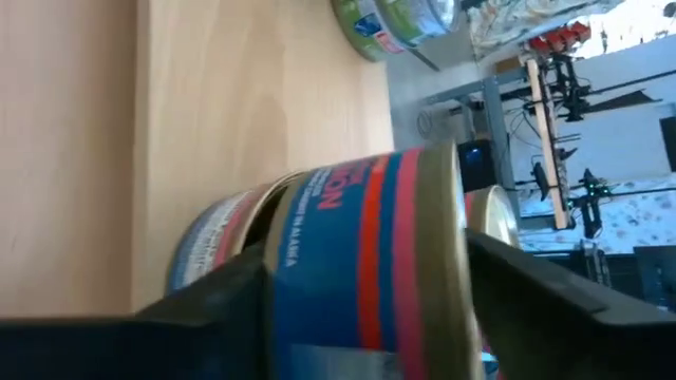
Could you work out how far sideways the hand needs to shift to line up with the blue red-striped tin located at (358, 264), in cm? 0.6 centimetres to the left
